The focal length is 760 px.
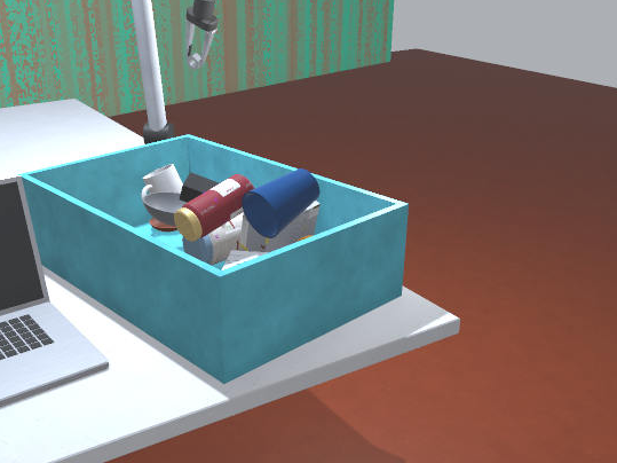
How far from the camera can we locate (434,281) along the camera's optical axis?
9.099 feet

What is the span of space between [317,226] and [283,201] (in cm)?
19.8

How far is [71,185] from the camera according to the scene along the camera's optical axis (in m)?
1.461

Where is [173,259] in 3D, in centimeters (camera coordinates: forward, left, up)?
(107.2, 19.3, -4.0)

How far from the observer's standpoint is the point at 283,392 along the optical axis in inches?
42.72

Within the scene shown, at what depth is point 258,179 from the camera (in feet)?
4.928

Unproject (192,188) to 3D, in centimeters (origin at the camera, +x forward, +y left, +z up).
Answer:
(138.0, 21.2, 7.9)

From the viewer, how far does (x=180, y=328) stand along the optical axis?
1111mm

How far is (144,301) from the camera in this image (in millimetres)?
1167

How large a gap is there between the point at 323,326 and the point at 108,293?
0.367m

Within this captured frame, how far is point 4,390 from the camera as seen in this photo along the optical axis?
40.01 inches

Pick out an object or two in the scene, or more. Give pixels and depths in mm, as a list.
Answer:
- cup (282, 199): 1230 mm
- jar (212, 208): 1241 mm

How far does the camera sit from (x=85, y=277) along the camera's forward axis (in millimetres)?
1298
